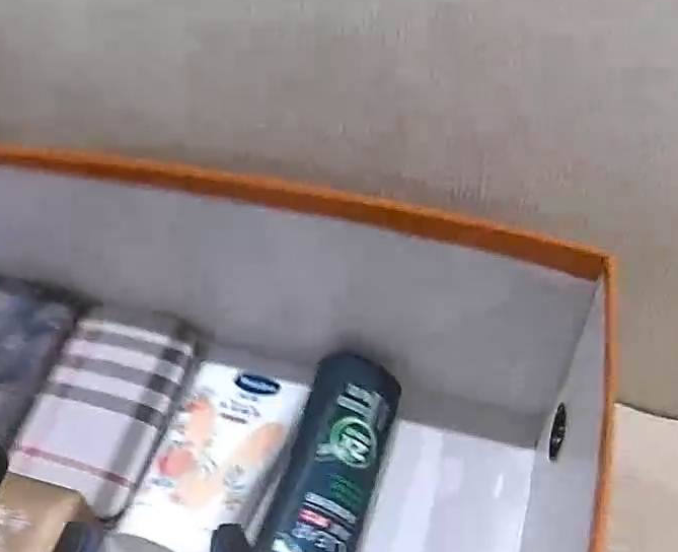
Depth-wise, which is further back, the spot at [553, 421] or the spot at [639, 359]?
The spot at [639, 359] is farther.
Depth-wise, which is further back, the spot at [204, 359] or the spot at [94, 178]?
The spot at [204, 359] is farther.
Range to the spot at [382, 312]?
Looks like 28.0 centimeters.
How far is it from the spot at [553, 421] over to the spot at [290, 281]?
Looks like 11.6 centimeters.
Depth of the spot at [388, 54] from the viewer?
It's 30.3 centimeters away.
